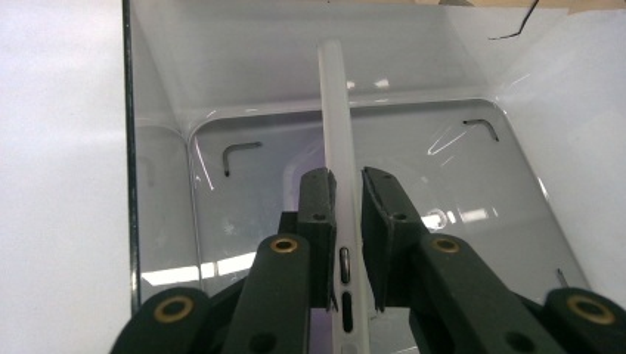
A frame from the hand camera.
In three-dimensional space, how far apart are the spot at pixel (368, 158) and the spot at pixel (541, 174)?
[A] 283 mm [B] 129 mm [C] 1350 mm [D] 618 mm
[B] 129 mm
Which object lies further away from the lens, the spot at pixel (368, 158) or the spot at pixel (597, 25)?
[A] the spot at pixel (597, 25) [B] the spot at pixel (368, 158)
[A] the spot at pixel (597, 25)
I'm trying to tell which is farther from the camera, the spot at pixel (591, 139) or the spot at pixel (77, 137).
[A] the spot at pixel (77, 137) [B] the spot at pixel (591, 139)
[B] the spot at pixel (591, 139)
